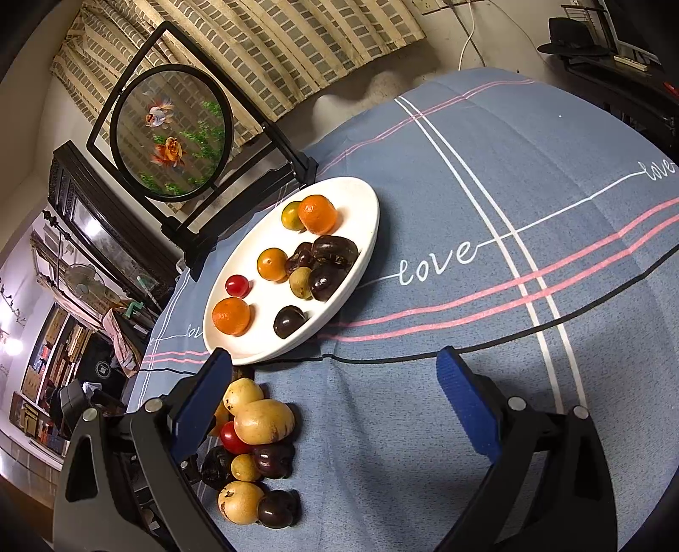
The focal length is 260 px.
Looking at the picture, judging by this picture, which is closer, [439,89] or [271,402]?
[271,402]

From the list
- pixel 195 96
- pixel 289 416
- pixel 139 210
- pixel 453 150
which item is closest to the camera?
pixel 289 416

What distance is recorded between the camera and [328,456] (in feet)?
0.473

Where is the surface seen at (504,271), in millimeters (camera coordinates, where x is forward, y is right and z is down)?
(144, 109, -4)

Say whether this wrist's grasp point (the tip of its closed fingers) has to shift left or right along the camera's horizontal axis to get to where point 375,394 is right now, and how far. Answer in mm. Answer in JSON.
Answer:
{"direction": "right", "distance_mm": 24}

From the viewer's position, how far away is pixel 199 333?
1.197ft

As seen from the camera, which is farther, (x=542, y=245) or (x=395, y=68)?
(x=395, y=68)

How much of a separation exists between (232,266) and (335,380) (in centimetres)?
26.5

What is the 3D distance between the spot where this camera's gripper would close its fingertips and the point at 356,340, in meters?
0.067

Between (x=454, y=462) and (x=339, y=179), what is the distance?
0.306 meters

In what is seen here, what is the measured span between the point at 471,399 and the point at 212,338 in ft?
0.904

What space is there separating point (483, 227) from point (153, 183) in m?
0.600

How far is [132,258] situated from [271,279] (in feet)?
5.207

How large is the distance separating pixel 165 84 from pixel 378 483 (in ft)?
1.980

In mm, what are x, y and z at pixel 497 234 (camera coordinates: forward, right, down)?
(161, 116, -31)

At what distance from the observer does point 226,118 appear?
1.215 feet

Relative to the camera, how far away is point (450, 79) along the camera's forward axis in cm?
36.8

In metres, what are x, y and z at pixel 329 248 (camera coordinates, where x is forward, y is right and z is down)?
(0.213, -0.005, -0.024)

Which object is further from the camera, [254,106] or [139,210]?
[139,210]

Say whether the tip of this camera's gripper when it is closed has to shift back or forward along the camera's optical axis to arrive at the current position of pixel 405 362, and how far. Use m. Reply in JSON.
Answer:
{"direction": "forward", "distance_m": 0.028}

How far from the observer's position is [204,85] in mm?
319

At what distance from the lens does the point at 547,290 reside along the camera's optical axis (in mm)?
117

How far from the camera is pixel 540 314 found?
113mm

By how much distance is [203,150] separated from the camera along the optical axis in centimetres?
41.0

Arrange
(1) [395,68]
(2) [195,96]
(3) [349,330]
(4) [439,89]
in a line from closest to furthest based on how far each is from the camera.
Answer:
(3) [349,330] → (2) [195,96] → (4) [439,89] → (1) [395,68]

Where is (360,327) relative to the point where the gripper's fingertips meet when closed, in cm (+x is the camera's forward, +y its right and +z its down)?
(7.1, 1.8, 0.3)

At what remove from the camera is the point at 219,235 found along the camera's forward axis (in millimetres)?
547
